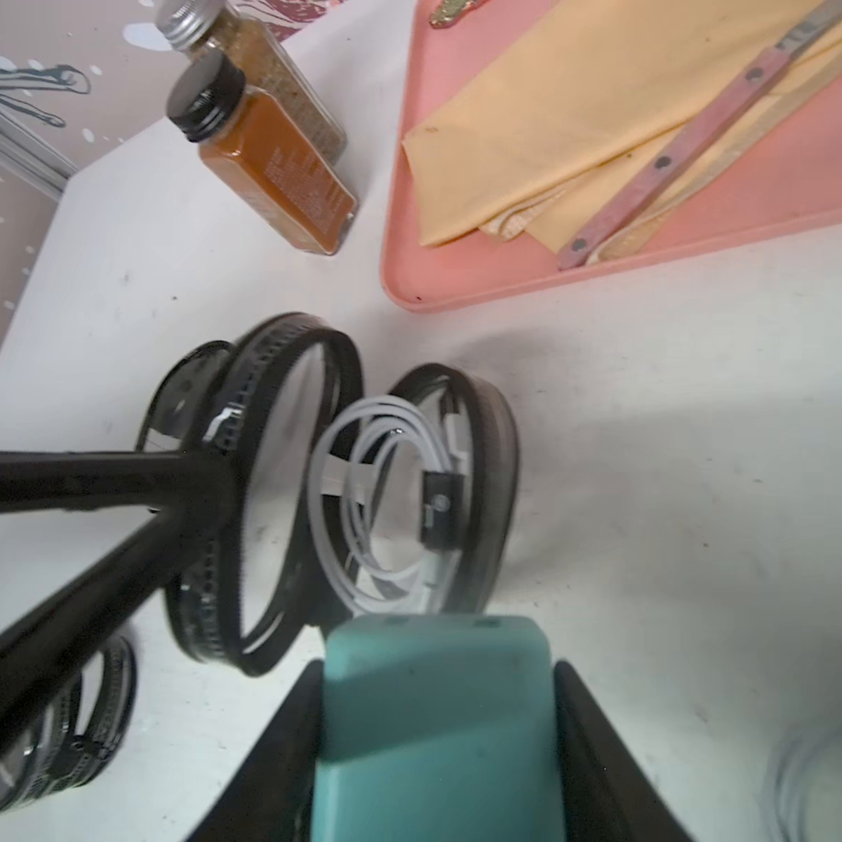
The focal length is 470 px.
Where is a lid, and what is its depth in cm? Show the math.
Position in the image: (206, 92)
Endpoints: (176, 126), (235, 64)
Size in the image = √((235 − 176)² + (126 − 64)²) = 86 px
Real size ≈ 4.1 cm
Distance = focal length × real size ÷ size in the image = 470 × 4.1 ÷ 86 = 22.4 cm
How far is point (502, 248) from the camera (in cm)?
24.3
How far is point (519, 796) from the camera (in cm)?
7.3
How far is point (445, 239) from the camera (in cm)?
24.8
